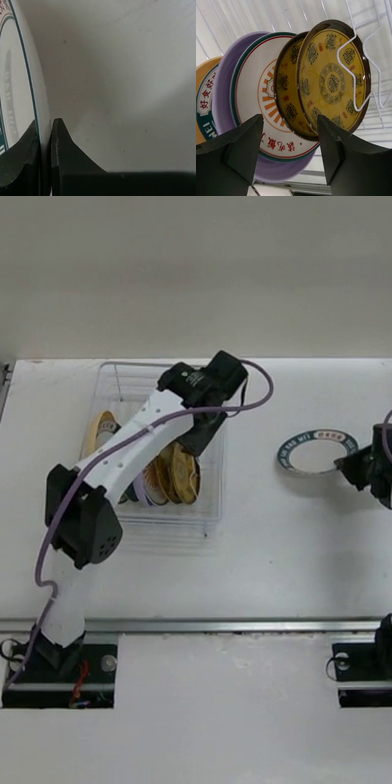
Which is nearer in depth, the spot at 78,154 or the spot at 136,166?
The spot at 78,154
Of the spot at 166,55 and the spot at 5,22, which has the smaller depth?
The spot at 166,55
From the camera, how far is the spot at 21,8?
19.7 centimeters
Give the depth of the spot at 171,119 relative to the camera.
16.1 centimeters
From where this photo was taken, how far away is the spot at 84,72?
18.4 centimeters
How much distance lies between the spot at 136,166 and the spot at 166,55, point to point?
8.0 centimeters
